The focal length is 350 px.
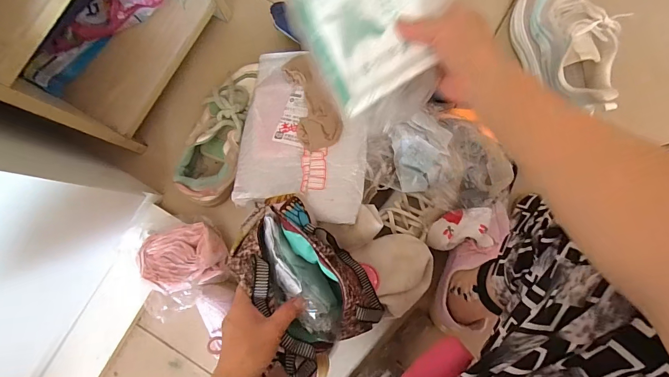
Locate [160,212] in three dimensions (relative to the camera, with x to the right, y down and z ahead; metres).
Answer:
(-0.298, 0.042, 0.603)

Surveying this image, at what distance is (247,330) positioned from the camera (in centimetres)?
35.0

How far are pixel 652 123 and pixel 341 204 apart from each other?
596 millimetres

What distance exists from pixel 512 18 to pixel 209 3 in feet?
1.702

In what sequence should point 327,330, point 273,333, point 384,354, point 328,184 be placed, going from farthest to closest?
point 384,354 > point 328,184 > point 327,330 > point 273,333

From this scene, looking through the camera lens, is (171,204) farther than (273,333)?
Yes

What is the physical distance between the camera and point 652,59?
0.604 meters

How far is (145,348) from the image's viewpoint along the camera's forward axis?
0.575 meters

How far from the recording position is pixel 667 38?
603 millimetres

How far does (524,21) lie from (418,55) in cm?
38.1

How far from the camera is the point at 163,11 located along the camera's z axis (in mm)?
584

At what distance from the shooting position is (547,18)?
549 mm

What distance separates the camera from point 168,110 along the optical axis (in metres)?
0.629

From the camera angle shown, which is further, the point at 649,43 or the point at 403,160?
the point at 649,43

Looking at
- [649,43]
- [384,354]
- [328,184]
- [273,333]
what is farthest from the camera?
[649,43]

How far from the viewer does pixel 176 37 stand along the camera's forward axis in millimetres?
591

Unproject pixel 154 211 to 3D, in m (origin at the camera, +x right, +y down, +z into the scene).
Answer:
(-0.303, 0.039, 0.591)

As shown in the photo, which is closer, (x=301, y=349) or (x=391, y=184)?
(x=301, y=349)

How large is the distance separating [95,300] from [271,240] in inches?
15.78

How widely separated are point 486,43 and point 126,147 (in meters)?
0.544

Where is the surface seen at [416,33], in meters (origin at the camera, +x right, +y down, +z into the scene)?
(0.077, -0.146, 0.332)

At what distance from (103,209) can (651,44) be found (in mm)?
914

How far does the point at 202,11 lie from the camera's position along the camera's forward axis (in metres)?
0.588
